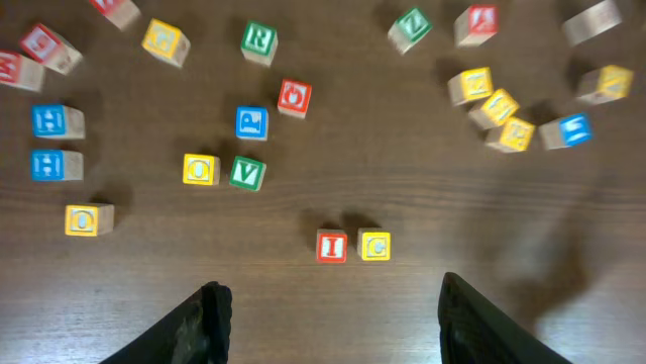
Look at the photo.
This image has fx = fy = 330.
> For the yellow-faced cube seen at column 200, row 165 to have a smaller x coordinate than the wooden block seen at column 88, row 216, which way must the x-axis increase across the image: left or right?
left
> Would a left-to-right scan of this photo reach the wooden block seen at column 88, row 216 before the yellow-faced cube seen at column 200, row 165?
yes
